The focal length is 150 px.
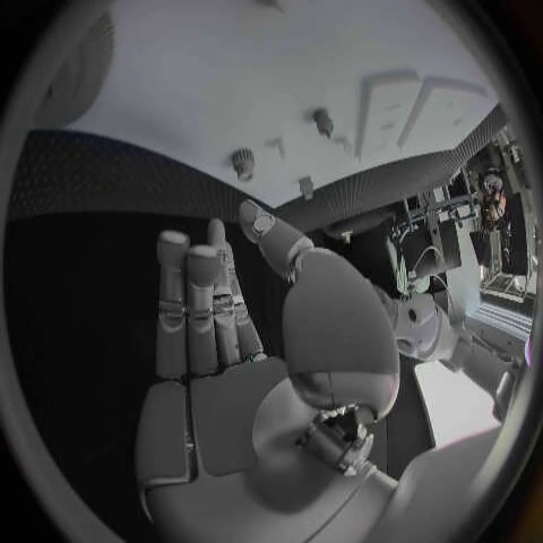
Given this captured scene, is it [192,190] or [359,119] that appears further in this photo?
[192,190]

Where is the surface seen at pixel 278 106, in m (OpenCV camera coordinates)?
(0.009, -0.099, 0.090)

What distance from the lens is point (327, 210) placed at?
0.422 meters

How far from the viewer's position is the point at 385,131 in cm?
10.8

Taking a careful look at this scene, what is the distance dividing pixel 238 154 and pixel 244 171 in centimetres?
1.6

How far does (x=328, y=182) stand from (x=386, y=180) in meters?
0.170

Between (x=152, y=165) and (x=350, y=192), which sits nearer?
(x=152, y=165)

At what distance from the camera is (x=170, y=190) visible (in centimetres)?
14.7

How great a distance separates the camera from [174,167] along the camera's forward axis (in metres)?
0.119

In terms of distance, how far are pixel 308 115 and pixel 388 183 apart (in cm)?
32.0

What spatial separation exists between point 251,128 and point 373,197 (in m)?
0.429

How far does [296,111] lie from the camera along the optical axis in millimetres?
96

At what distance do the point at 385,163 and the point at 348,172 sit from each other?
0.236ft

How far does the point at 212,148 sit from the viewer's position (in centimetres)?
11.3

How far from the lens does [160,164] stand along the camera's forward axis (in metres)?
0.106

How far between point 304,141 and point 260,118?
5.7 centimetres

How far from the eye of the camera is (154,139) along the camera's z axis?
0.258 feet

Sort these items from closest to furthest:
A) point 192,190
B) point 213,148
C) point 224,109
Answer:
point 224,109
point 213,148
point 192,190

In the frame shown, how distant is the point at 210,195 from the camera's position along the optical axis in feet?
0.621

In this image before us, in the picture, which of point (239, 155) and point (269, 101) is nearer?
point (269, 101)

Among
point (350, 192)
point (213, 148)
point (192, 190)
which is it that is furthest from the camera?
point (350, 192)

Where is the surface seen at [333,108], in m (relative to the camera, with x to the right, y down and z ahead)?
(0.056, -0.110, 0.093)

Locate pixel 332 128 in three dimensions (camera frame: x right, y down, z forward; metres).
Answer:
(0.054, -0.094, 0.098)
